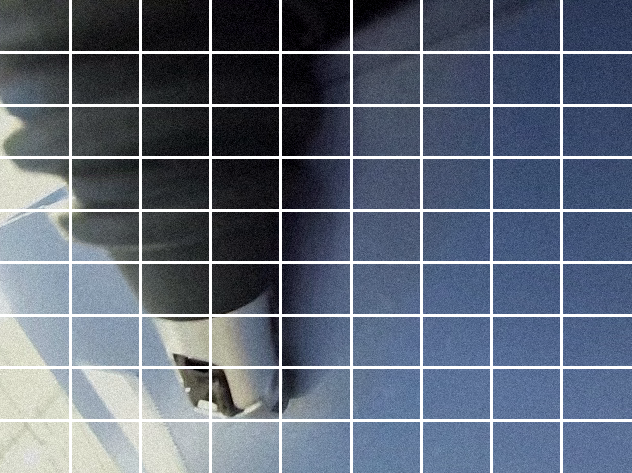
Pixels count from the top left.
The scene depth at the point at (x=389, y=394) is 11.3 cm.
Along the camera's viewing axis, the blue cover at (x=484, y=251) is 7.2 cm out.
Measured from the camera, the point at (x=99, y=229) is 7.2 cm away.
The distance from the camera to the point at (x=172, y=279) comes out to 7.9 cm.
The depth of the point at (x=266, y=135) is 7.0 cm.
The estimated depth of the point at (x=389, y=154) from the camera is 7.4 cm.
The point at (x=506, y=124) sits 6.3 cm from the camera.
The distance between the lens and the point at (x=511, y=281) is 7.2 cm.
